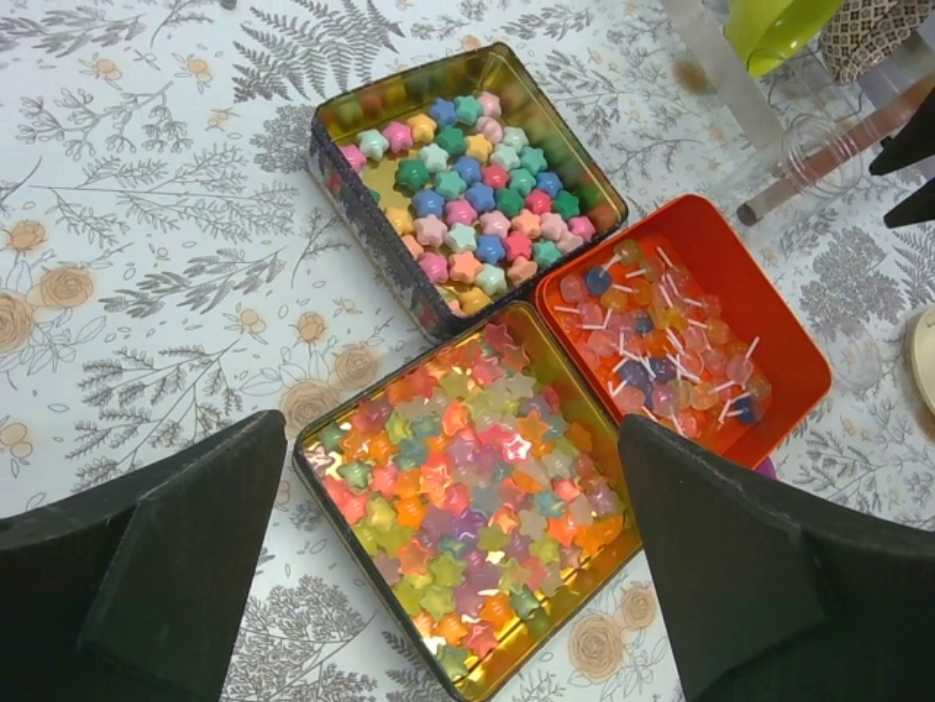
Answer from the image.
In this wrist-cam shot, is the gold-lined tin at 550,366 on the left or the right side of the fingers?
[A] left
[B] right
B
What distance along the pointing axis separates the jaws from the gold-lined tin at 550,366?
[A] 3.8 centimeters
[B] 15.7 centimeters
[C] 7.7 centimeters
B
